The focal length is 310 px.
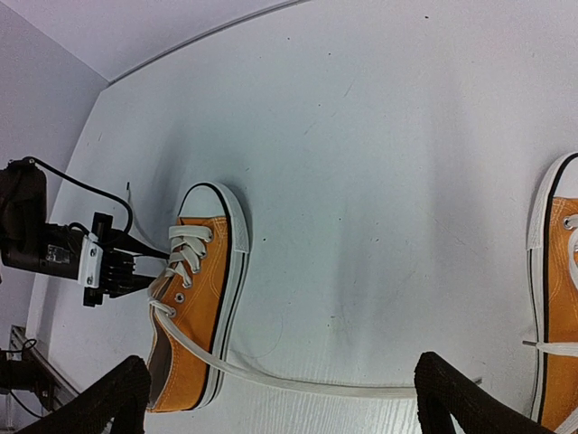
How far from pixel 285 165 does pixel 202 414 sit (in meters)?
0.29

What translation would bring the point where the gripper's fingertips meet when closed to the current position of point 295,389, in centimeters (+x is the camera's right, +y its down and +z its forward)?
(1.0, 10.3, 15.8)

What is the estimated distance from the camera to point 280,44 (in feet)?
1.39

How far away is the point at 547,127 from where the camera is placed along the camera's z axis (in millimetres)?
214

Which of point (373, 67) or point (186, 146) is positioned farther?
point (186, 146)

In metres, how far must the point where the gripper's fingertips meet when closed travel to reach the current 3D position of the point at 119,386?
0.05

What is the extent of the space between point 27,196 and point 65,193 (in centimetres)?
50.7

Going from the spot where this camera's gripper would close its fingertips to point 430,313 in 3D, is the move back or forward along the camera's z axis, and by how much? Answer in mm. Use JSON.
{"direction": "forward", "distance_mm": 130}

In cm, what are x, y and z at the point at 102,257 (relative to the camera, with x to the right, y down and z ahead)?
(-16.8, 3.7, 25.6)

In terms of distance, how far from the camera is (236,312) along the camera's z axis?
1.008 ft

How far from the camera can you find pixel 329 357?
0.820 feet

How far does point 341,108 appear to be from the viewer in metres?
0.33

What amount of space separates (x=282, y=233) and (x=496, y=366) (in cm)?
23.3

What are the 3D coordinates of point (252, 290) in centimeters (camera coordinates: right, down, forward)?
(-3.0, 7.3, 30.7)

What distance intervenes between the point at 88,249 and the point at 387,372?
0.29 meters

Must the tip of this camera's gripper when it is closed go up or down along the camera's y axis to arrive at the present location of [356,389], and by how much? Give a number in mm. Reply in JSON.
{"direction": "down", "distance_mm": 92}

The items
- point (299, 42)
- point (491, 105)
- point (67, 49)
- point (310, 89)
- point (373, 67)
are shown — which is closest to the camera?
point (491, 105)

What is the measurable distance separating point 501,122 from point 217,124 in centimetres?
35.7

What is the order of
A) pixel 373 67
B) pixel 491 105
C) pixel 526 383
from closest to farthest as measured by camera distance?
pixel 526 383
pixel 491 105
pixel 373 67

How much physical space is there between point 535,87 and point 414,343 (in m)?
0.28

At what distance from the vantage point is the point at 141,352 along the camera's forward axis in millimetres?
351

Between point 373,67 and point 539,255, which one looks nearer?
point 539,255

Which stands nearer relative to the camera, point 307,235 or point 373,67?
point 307,235

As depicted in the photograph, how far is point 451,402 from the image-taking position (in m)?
0.07

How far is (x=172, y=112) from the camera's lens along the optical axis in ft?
1.62

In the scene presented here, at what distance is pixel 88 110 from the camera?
2.539 feet

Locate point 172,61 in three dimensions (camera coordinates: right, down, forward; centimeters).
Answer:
(-23.6, -33.4, 58.0)
